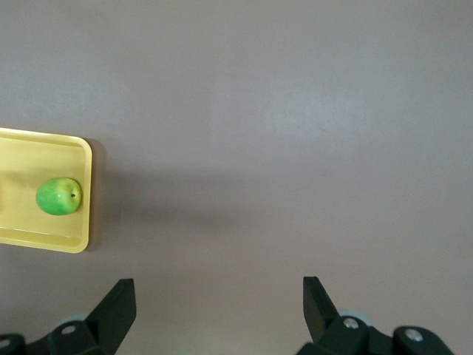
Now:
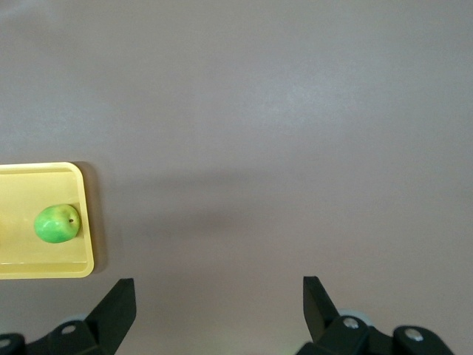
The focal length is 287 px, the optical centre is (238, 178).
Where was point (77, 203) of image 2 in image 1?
[82, 180]
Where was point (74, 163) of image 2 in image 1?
[85, 139]
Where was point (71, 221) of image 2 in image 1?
[73, 196]
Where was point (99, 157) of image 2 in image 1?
[111, 137]
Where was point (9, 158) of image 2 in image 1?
[22, 124]
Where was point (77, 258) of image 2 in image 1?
[73, 233]
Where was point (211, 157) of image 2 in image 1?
[221, 155]
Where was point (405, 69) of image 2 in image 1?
[424, 102]
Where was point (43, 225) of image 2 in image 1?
[45, 196]
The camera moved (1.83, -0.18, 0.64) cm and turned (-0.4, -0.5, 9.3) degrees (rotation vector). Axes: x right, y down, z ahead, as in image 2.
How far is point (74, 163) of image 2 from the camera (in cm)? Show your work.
Same point in image 1: (85, 139)
Lens distortion: small
With the camera's turn undone = (85, 139) rotated by (0.4, 0.5, -9.3) degrees = (84, 162)
Disparity in x = 84 − 74 = 10 px
Pixels from centre = 84 − 238 = -154 px
Depth = (focal length × move right − pixels from centre × move ahead) / disparity = (287 × 1.83 − (-154) × 0.64) / 10 = (525.21 − (-98.56)) / 10 = 623.77 / 10 = 62.4 cm
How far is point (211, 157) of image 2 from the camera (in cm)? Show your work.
Same point in image 1: (221, 155)
Lens distortion: small
With the camera's turn undone = (221, 155) rotated by (0.4, 0.5, -9.3) degrees = (220, 156)
Disparity in x = 220 − 211 = 9 px, too small to triangulate
Depth ≈ 61.4 cm
